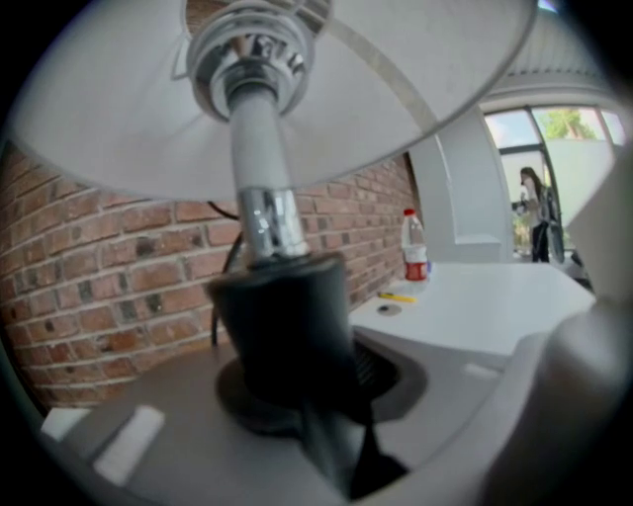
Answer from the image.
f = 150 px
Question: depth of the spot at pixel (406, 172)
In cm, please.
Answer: 103.1 cm.

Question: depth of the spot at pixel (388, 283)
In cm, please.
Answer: 74.7 cm.

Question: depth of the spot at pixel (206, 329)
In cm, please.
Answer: 25.6 cm.

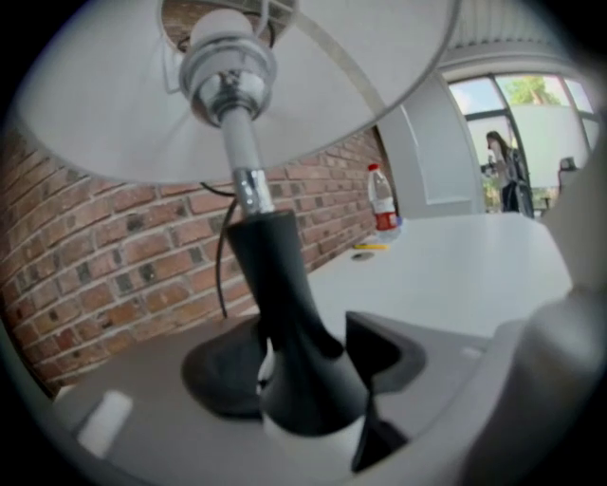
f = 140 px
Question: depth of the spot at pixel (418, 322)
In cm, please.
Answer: 11.6 cm.

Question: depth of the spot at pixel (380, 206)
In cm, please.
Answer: 35.5 cm.

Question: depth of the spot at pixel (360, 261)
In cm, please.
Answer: 30.6 cm.

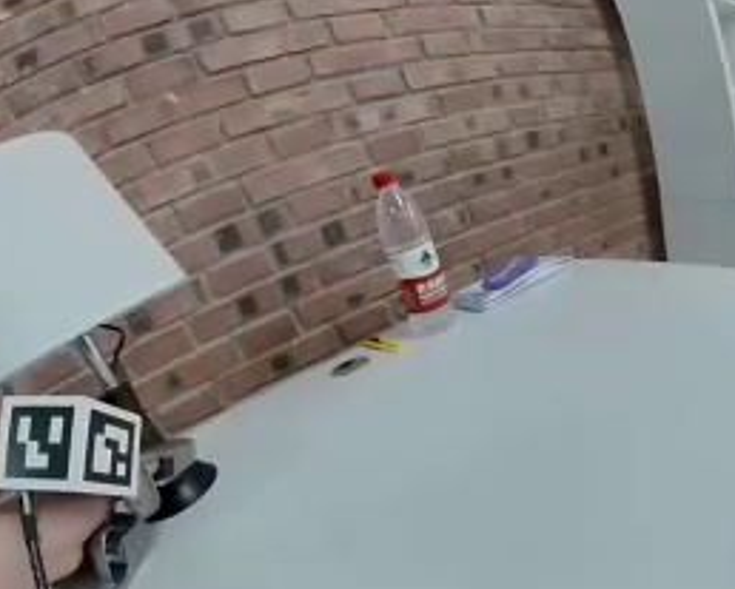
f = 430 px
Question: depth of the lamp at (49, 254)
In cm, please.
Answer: 28.6 cm.

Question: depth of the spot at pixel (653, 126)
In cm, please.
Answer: 106.3 cm.

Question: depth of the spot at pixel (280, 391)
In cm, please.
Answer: 58.7 cm.

